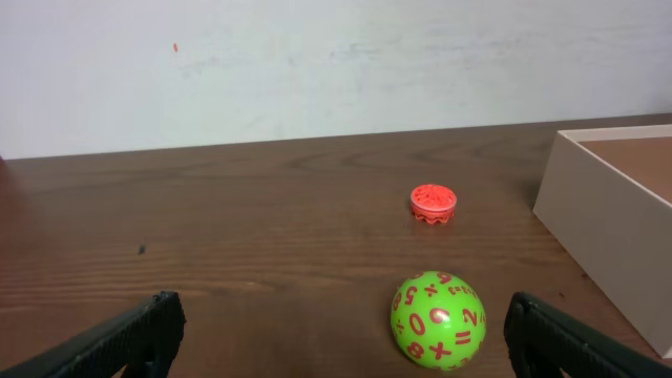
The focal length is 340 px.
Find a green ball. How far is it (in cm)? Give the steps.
Position in the image: (437, 306)
Edge pixels: (391, 313), (485, 327)
Size in pixels = √((485 - 391)² + (327 - 313)²) = 95 px
Physical size ≈ 6.1 cm
Depth = focal length × physical size / size in pixels = 340 × 6.1 / 95 = 21.8 cm
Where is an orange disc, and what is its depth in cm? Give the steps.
Position in the image: (433, 197)
Edge pixels: (411, 203), (455, 203)
Size in pixels = 455 - 411 = 44 px
Physical size ≈ 4.9 cm
Depth = focal length × physical size / size in pixels = 340 × 4.9 / 44 = 37.9 cm
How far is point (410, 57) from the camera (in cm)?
54.4
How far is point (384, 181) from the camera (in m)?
0.47
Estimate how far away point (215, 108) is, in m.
0.57
